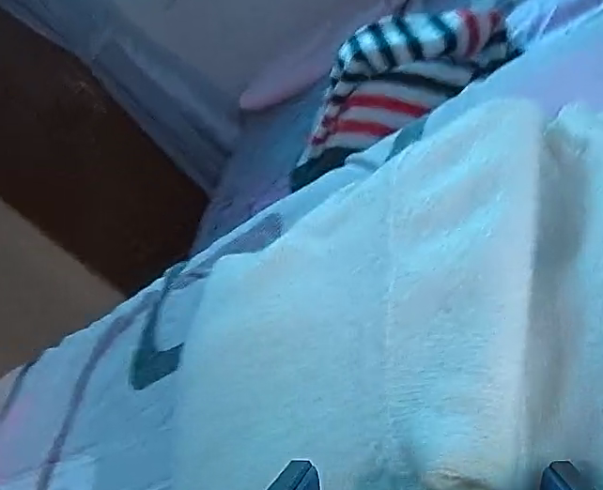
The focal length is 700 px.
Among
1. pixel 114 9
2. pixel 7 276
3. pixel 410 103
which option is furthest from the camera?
pixel 7 276

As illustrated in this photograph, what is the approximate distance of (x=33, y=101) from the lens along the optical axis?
2.370 metres

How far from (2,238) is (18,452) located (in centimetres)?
244.9

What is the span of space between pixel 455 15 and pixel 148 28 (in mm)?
1496

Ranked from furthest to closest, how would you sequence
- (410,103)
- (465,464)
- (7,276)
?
(7,276) > (410,103) > (465,464)

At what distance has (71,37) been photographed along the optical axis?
6.690ft

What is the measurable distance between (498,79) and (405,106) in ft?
1.613

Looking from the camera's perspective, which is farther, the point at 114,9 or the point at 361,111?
the point at 114,9

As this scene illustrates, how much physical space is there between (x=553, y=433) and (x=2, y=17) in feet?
7.828

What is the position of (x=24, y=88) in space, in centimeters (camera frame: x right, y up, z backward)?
(-100.1, 56.3, -233.5)

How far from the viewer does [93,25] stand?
2025 mm

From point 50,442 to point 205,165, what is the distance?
5.673 feet

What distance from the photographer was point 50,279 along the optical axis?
2.888 metres

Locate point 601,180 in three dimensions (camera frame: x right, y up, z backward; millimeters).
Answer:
(91, 21, -201)

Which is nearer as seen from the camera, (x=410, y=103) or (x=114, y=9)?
(x=410, y=103)

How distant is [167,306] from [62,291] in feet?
8.502

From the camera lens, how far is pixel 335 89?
0.919m

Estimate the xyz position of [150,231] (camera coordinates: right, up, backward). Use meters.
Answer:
(-0.581, 0.058, -2.659)

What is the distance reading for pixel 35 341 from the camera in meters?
2.754

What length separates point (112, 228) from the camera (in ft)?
8.943

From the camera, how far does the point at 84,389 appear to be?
541 mm

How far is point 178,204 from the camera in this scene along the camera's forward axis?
248.2cm
